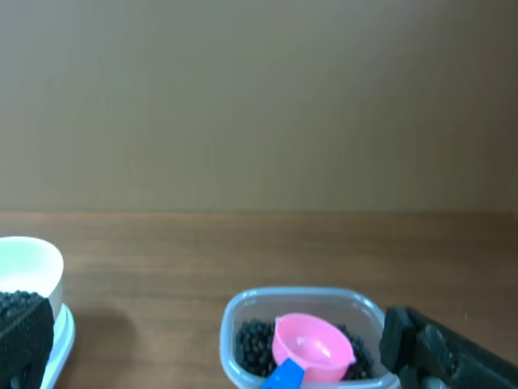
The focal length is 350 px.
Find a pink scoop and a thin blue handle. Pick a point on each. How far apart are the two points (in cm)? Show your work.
Pink scoop: pixel (309, 341), depth ≈ 35.3 cm
Thin blue handle: pixel (285, 372), depth ≈ 27.8 cm
Difference across the image ≈ 3.8 cm
Depth difference = 35.3 - 27.8 = 7.5 cm
Straight-line distance = sqrt(difference across the image^2 + depth difference^2) = sqrt(3.8^2 + 7.5^2) = 8.4 cm
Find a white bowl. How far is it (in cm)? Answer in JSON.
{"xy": [14, 264], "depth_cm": 42.0}
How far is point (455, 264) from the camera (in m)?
0.523
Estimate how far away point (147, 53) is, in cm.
55.1
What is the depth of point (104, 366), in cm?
37.8
